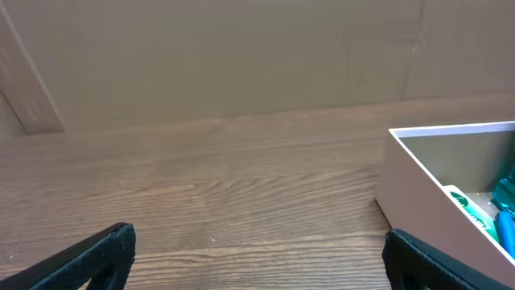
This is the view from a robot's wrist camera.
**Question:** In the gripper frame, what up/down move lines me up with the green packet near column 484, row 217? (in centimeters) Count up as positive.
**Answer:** -12

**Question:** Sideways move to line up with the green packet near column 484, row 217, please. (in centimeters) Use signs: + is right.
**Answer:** +24

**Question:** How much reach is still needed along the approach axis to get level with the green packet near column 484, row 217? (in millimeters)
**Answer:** 142

